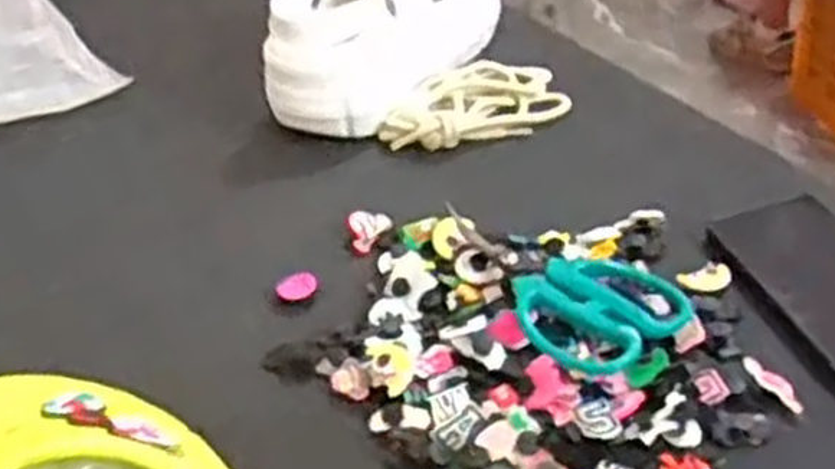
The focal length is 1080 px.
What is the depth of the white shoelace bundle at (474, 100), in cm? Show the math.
Opposite edges: (377, 134), (570, 97)
True span parallel to the image plane ≈ 14.4 cm
Apparent span = √((570 − 377)² + (134 − 97)²) = 197 px
Distance from the camera = focal length × true span ÷ apparent span = 1080 × 14.4 ÷ 197 = 78.9 cm
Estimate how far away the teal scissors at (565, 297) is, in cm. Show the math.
Opposite edges: (458, 254), (696, 330)
True span parallel to the image plane ≈ 13.2 cm
Apparent span = √((696 − 458)² + (330 − 254)²) = 250 px
Distance from the camera = focal length × true span ÷ apparent span = 1080 × 13.2 ÷ 250 = 57.0 cm
